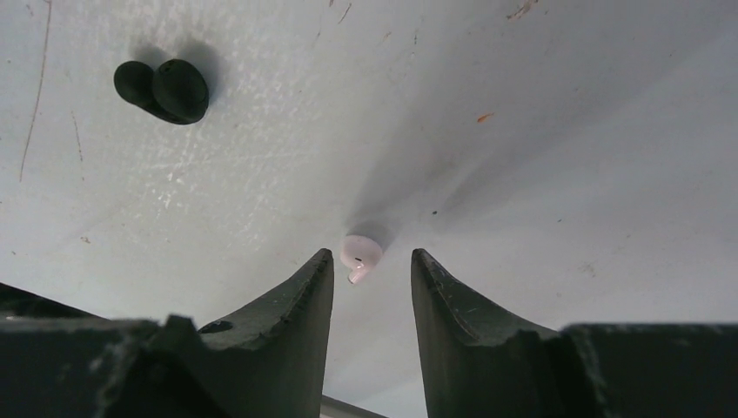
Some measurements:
The black earbud at (164, 88) sits 11 centimetres from the camera.
In camera coordinates, the white earbud at (360, 253) has a depth of 16 centimetres.
